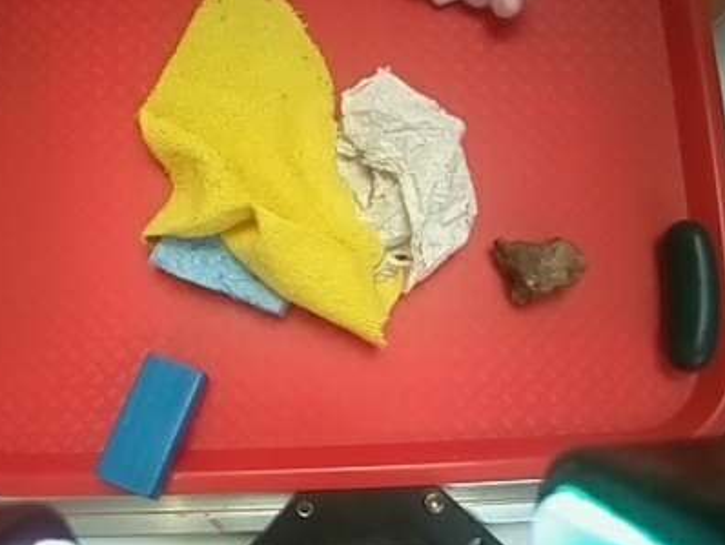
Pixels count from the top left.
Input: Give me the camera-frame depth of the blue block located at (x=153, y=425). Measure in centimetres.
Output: 26.7 centimetres
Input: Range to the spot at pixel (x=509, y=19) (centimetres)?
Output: 33.6 centimetres
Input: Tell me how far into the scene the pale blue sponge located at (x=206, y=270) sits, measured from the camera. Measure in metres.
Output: 0.291 metres
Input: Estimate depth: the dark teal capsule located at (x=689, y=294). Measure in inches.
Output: 11.9 inches
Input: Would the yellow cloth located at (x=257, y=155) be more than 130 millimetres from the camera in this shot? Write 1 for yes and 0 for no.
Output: 1
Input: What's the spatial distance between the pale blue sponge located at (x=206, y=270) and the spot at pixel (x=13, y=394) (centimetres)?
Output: 11.4 centimetres
